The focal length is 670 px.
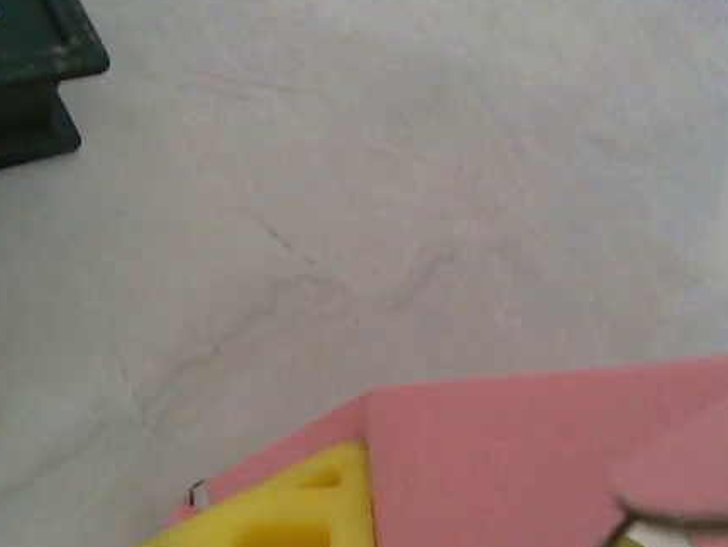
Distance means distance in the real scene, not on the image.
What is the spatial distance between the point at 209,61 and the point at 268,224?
6.0 cm

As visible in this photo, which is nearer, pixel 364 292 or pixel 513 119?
pixel 364 292

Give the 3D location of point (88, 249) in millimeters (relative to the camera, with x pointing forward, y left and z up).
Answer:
(178, 73, 6)

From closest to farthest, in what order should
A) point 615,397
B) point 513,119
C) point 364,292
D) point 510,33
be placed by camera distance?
1. point 615,397
2. point 364,292
3. point 513,119
4. point 510,33

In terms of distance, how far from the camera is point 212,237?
0.198m

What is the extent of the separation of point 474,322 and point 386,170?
0.210ft

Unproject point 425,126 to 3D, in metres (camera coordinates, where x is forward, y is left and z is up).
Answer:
(0.262, -0.025, 0.059)

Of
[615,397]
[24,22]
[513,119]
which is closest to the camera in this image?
[615,397]

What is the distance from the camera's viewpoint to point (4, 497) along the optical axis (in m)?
0.151

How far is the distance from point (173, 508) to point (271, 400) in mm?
38

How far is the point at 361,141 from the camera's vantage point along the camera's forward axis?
0.794 ft

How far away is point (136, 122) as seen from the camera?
0.198 meters

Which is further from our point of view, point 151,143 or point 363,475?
point 151,143

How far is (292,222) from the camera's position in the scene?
0.214 metres

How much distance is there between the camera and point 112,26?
205 millimetres

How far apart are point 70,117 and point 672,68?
35.1cm

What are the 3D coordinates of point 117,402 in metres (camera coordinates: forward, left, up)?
(0.170, 0.062, -0.032)

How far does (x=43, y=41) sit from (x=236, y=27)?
0.094 meters

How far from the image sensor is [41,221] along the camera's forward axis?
17.4cm

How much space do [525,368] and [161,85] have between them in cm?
15.9

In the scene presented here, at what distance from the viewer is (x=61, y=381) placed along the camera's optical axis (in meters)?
0.164

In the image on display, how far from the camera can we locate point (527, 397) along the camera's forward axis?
0.202ft

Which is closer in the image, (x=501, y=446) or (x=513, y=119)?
(x=501, y=446)
